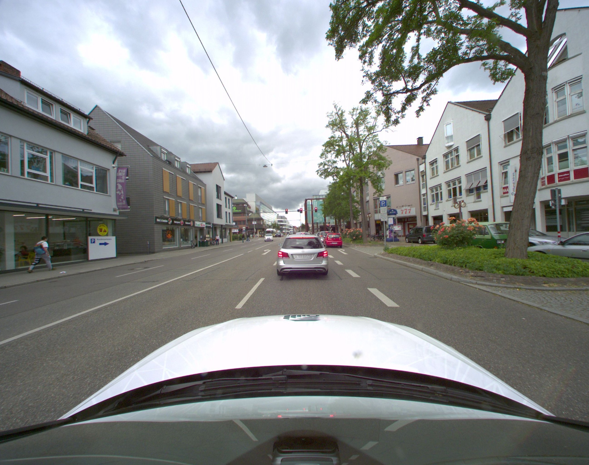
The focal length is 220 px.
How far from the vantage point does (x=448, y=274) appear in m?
6.98

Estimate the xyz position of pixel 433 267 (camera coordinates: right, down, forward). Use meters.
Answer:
(5.12, 1.28, 8.05)

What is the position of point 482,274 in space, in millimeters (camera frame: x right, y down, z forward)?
(5419, 1194, 6264)

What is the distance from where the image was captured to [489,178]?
2009cm

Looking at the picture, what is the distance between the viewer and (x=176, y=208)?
974 inches

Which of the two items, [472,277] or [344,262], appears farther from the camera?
[344,262]

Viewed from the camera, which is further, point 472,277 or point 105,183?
point 105,183

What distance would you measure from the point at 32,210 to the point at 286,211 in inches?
1444

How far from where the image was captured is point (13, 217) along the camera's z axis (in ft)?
36.8

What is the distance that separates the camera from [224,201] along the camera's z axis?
4017cm

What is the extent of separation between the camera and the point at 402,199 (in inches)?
1410

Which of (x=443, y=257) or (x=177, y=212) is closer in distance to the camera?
(x=443, y=257)

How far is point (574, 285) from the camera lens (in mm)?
5340

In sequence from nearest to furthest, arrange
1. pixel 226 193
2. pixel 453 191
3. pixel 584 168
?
pixel 584 168 < pixel 453 191 < pixel 226 193

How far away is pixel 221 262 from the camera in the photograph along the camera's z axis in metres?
11.8

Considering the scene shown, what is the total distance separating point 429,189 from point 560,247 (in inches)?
949

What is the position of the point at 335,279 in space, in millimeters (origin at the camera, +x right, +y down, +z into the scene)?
(1306, 1483, 6979)

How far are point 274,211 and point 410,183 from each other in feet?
84.6

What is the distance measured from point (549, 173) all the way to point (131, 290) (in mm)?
24498

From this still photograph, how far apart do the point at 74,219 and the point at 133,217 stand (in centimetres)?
438

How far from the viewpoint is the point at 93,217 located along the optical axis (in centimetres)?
1507

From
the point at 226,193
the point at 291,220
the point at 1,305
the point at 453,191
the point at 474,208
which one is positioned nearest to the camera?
the point at 1,305

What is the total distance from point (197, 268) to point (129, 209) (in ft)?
36.0
